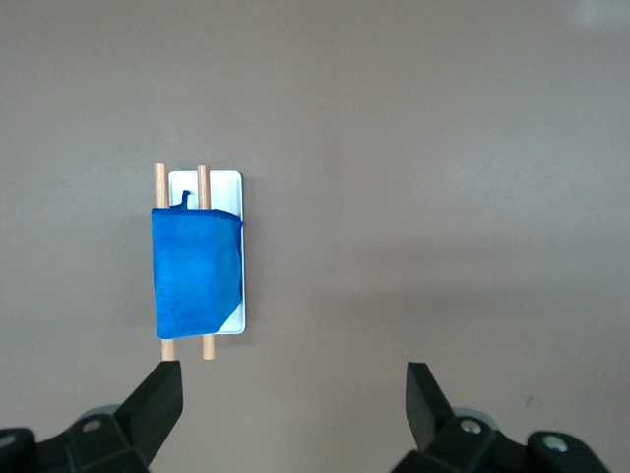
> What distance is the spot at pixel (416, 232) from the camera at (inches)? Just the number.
22.7
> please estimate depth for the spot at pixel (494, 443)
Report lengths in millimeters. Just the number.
99
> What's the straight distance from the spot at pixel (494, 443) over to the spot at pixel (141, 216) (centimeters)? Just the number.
56.1
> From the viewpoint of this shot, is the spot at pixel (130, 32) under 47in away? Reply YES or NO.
YES.
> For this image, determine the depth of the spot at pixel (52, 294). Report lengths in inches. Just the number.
22.2
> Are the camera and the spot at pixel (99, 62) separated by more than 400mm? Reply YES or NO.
YES.
